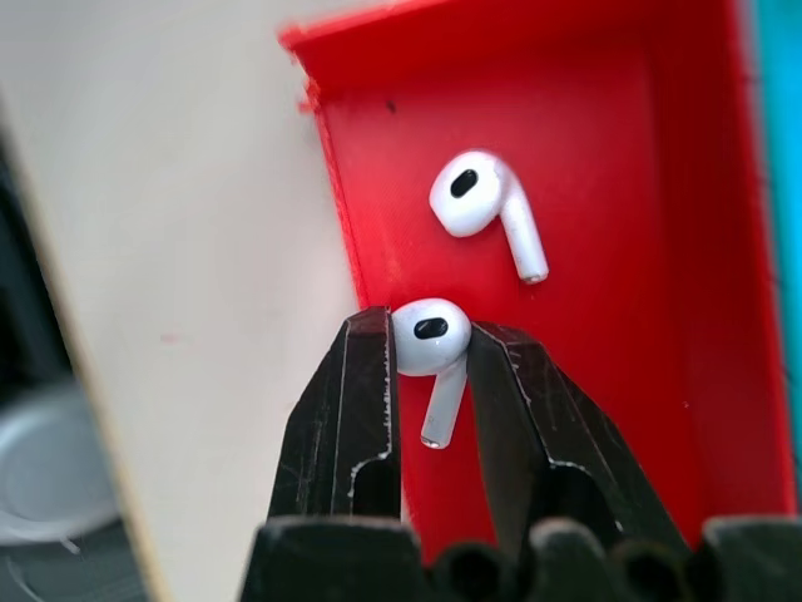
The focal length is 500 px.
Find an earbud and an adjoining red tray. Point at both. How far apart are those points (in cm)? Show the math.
Earbud: pixel (478, 188), depth ≈ 9.6 cm
Adjoining red tray: pixel (610, 100), depth ≈ 10.1 cm
Offset in the image plane ≈ 3.4 cm
Depth offset = 10.1 − 9.6 = 0.5 cm
Distance = √(offset in the image plane² + depth offset²) = √(3.4² + 0.5²) = 3.4 cm
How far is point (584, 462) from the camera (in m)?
0.063
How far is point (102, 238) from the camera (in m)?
0.115
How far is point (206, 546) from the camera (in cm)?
12.6
